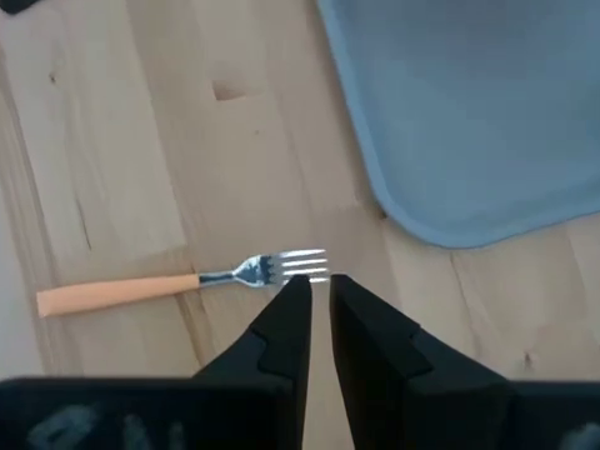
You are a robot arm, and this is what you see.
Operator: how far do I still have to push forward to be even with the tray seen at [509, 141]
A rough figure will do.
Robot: Something like 22 centimeters.
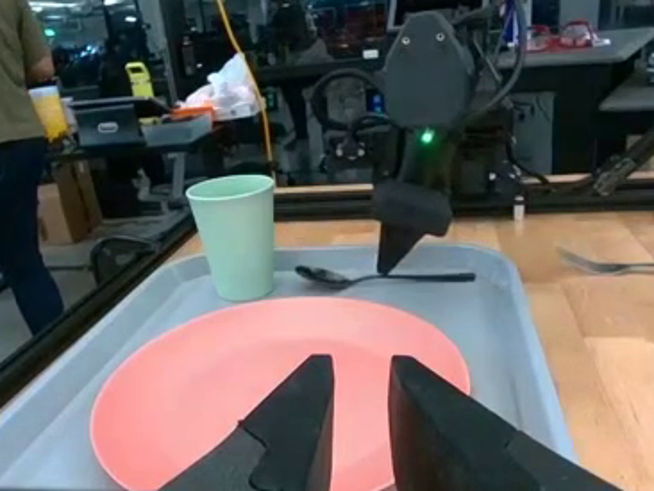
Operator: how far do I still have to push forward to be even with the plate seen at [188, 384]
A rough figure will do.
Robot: Something like 28 centimeters.
